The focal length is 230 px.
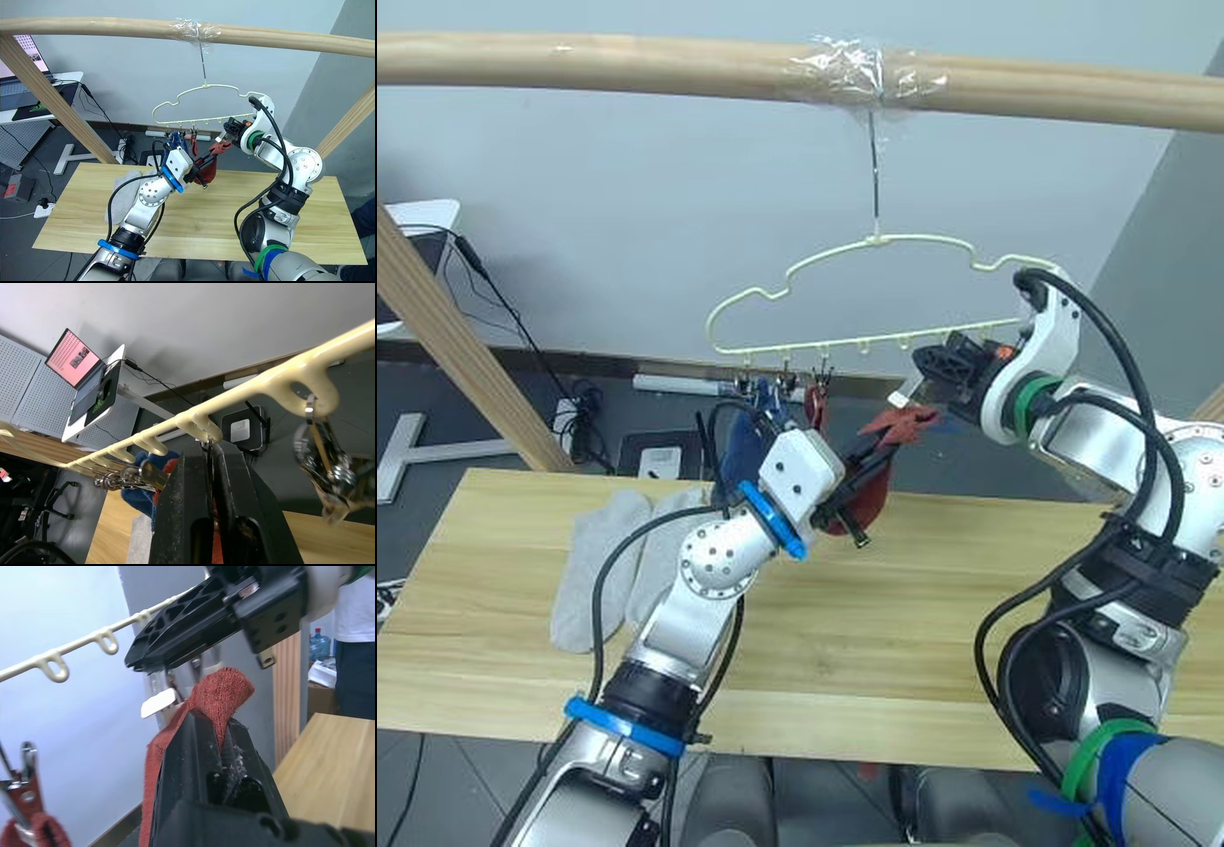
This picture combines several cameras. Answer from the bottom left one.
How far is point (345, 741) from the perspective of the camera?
0.344m

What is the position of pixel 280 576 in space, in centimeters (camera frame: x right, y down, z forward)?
(4.1, -5.8, 10.0)

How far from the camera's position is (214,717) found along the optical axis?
0.078 metres

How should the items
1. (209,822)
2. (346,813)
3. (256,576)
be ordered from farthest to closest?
(346,813) > (256,576) > (209,822)

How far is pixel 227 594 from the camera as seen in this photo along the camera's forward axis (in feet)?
0.336

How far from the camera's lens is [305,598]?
0.106 m

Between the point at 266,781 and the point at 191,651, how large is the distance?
7.3cm

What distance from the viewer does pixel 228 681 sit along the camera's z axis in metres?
0.091

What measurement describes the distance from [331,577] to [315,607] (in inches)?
0.53

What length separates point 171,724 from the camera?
113mm

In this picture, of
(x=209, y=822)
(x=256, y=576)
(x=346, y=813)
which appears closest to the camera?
(x=209, y=822)

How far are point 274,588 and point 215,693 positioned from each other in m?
0.057

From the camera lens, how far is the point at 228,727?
0.078m

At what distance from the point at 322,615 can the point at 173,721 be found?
0.097 m

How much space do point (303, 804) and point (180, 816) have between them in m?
0.306

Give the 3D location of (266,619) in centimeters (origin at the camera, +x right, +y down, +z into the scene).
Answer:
(3.7, -4.1, 10.7)

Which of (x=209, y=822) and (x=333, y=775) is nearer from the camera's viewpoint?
(x=209, y=822)

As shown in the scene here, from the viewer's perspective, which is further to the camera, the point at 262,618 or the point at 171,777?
the point at 262,618

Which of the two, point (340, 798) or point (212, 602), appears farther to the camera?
point (340, 798)

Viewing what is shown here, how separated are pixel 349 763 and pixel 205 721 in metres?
0.331

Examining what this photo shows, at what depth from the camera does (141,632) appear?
0.133 meters

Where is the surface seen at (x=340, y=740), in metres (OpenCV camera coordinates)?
(0.238, 0.052, 0.350)

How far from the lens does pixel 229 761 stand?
0.221 ft
